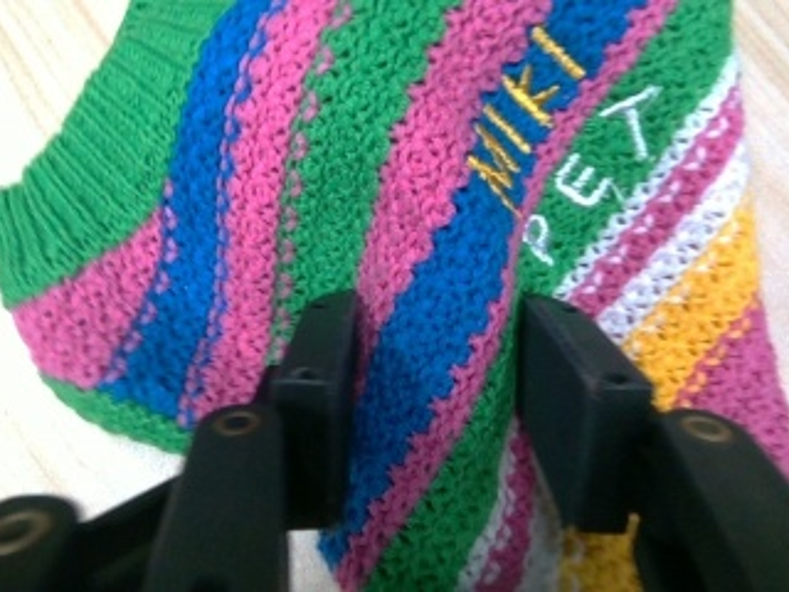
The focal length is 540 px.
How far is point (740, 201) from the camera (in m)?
0.094
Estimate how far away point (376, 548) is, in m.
0.090
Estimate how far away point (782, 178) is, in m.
0.116
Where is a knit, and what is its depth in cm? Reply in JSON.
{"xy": [447, 154], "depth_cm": 9.2}
